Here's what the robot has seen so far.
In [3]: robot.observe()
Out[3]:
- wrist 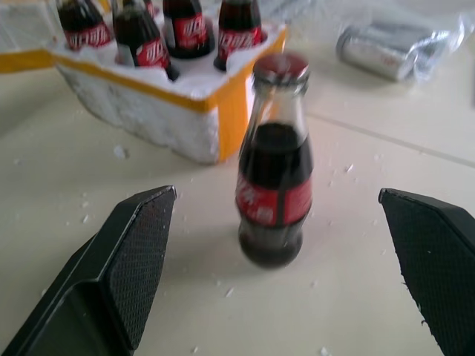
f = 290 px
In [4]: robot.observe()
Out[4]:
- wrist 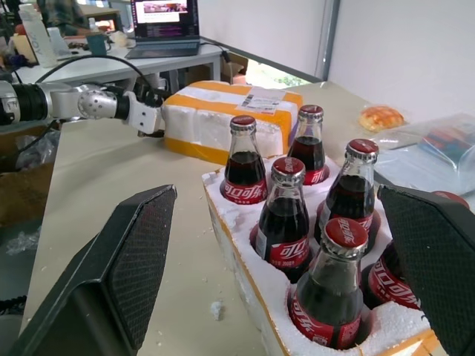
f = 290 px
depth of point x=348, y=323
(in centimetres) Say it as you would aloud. Twenty centimetres.
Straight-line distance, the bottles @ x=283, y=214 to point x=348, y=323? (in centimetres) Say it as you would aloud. Ten centimetres.
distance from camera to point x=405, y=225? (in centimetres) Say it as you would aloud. Nine centimetres.
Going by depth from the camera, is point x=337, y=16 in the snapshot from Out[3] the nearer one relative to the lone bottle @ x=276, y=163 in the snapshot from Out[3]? No.
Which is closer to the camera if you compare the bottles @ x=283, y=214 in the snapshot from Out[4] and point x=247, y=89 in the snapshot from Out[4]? The bottles @ x=283, y=214 in the snapshot from Out[4].
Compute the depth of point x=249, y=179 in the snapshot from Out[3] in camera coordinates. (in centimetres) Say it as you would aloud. Eighteen centimetres.
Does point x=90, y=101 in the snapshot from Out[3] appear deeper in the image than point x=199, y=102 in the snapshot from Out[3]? Yes.
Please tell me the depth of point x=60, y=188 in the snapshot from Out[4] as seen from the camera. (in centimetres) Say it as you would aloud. Fifty-three centimetres.
